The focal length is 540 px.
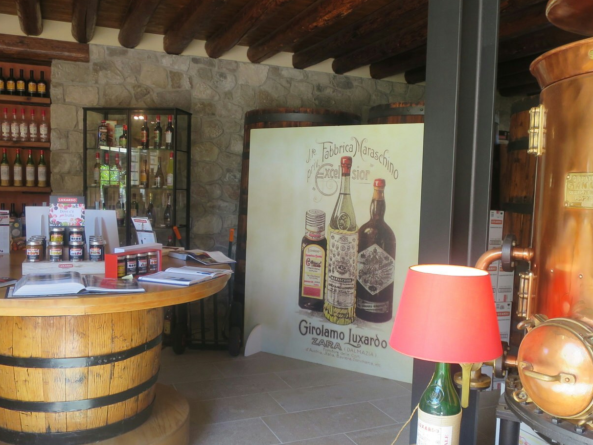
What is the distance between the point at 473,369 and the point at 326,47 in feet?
14.3

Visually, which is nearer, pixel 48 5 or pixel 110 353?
pixel 110 353

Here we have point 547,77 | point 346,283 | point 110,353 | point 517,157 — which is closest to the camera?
point 547,77

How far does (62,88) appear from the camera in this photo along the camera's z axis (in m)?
5.21

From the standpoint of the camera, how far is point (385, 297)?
12.8 feet

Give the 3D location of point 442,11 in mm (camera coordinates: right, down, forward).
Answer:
(522, -752, 1919)

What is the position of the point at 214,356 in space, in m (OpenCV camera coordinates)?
(-0.66, 1.07, 4.29)

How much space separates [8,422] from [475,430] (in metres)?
1.94

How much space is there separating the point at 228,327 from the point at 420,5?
309 cm

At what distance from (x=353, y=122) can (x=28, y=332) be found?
10.4 ft

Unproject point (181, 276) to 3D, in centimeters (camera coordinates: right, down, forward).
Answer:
(-52, 25, 244)

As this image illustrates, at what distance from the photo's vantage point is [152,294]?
213 cm

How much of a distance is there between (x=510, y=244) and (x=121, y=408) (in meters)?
1.83

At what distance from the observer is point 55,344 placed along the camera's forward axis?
219cm

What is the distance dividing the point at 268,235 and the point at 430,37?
2.70 m

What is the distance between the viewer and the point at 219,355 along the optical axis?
4.31m

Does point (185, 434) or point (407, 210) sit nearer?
point (185, 434)

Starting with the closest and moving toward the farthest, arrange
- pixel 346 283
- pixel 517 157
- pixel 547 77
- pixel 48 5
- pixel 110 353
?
pixel 547 77
pixel 110 353
pixel 517 157
pixel 346 283
pixel 48 5

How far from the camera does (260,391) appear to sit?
355cm

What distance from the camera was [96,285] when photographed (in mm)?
2171

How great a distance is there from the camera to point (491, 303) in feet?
4.07

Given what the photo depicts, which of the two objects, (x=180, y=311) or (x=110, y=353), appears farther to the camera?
(x=180, y=311)

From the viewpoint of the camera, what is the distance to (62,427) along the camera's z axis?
2.28m
